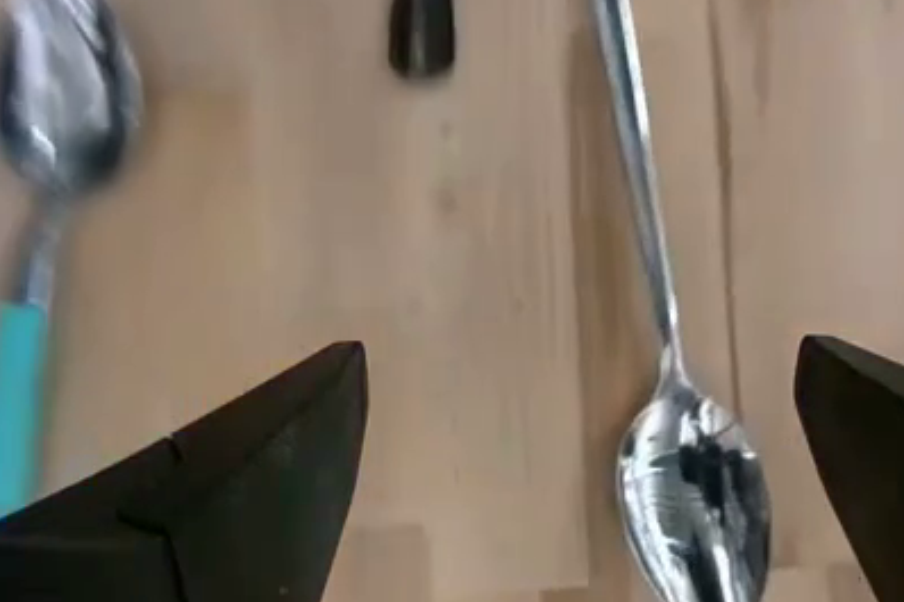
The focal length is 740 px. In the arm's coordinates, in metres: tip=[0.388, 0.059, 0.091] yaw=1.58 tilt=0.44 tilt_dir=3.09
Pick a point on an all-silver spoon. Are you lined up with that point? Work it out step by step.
All-silver spoon: pixel (693, 496)
Where the gripper would land: (557, 349)
Gap right in the image ≈ 0.035 m
Gap up in the image ≈ -0.037 m
Image right, in the arm's axes = (cos(yaw), sin(yaw)) = (cos(1.58), sin(1.58)) = (-0.009, 1.000)
Image up, in the arm's axes = (-sin(yaw), cos(yaw)) = (-1.000, -0.009)
Move = gap right × image right + gap up × image up = 0.035 × (-0.009, 1.000) + (-0.037) × (-1.000, -0.009) = (0.037, 0.035) m
Target = tip + move = (0.388, 0.059) + (0.037, 0.035) = (0.425, 0.094) m
Length of the move = √(0.037² + 0.035²) = 0.051 m
Lined up (within 0.02 m)? 0.051 ≥ 0.02, so no
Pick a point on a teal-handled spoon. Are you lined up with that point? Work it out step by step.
Teal-handled spoon: pixel (67, 110)
Where the gripper would land: (557, 349)
Gap right in the image ≈ -0.125 m
Gap up in the image ≈ 0.060 m
Image right, in the arm's axes = (cos(yaw), sin(yaw)) = (cos(1.58), sin(1.58)) = (-0.009, 1.000)
Image up, in the arm's axes = (-sin(yaw), cos(yaw)) = (-1.000, -0.009)
Move = gap right × image right + gap up × image up = -0.125 × (-0.009, 1.000) + 0.060 × (-1.000, -0.009) = (-0.059, -0.126) m
Target = tip + move = (0.388, 0.059) + (-0.059, -0.126) = (0.329, -0.067) m
Length of the move = √((-0.059)² + (-0.126)²) = 0.139 m
Lined up (within 0.02 m)? 0.139 ≥ 0.02, so no
